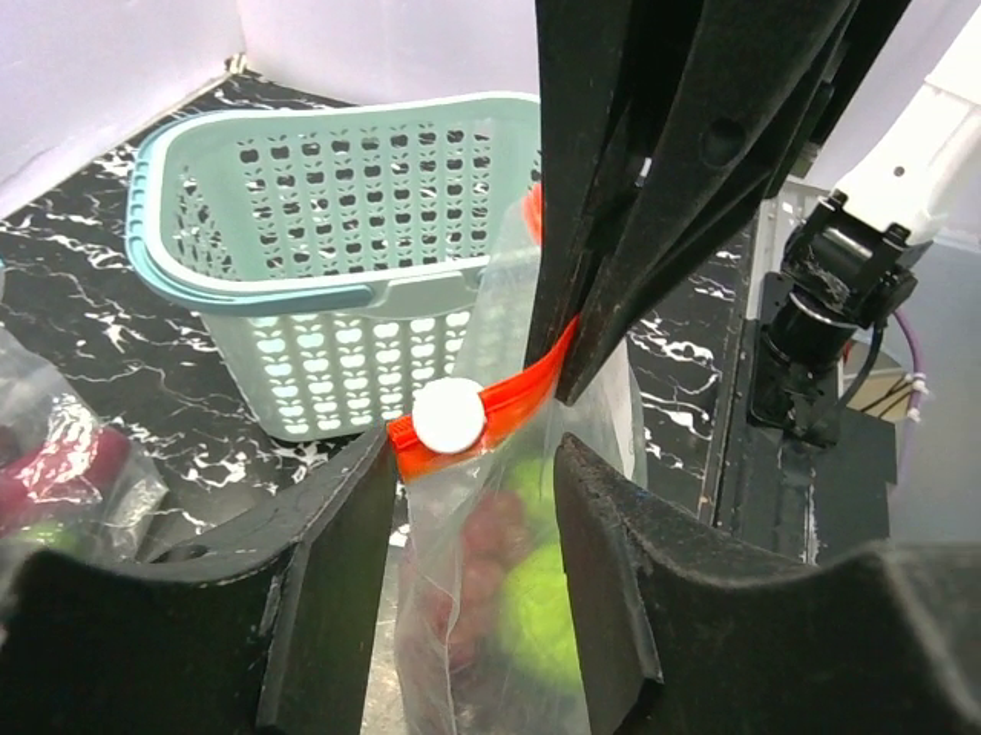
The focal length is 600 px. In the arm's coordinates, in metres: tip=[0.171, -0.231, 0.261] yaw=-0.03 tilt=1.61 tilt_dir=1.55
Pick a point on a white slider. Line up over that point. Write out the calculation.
White slider: pixel (449, 415)
Spot straight below the gripper: (472, 448)
Offset right in the image ≈ -0.007 m
Offset up in the image ≈ -0.011 m (measured in the arm's xy plane; from this camera angle, the point appears above the landing spot)
Image right, in the arm's axes = (cos(yaw), sin(yaw)) = (cos(-0.03), sin(-0.03)) = (1.000, -0.030)
Image up, in the arm's axes = (-sin(yaw), cos(yaw)) = (0.030, 1.000)
Move = offset right × image right + offset up × image up = -0.007 × (1.000, -0.030) + (-0.011) × (0.030, 1.000) = (-0.007, -0.011) m
Target = tip + move = (0.171, -0.231) + (-0.007, -0.011) = (0.164, -0.242) m
Length of the move = √((-0.007)² + (-0.011)²) = 0.013 m
Lined up before the move (within 0.02 m)? 0.013 < 0.02, so yes
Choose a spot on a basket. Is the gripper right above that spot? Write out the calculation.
Basket: pixel (307, 261)
Spot straight below the gripper: (472, 448)
Offset right in the image ≈ -0.131 m
Offset up in the image ≈ 0.321 m
Image right, in the arm's axes = (cos(yaw), sin(yaw)) = (cos(-0.03), sin(-0.03)) = (1.000, -0.030)
Image up, in the arm's axes = (-sin(yaw), cos(yaw)) = (0.030, 1.000)
Move = offset right × image right + offset up × image up = -0.131 × (1.000, -0.030) + 0.321 × (0.030, 1.000) = (-0.121, 0.325) m
Target = tip + move = (0.171, -0.231) + (-0.121, 0.325) = (0.050, 0.094) m
Length of the move = √((-0.121)² + 0.325²) = 0.347 m
Lined up (within 0.02 m)? 0.347 ≥ 0.02, so no
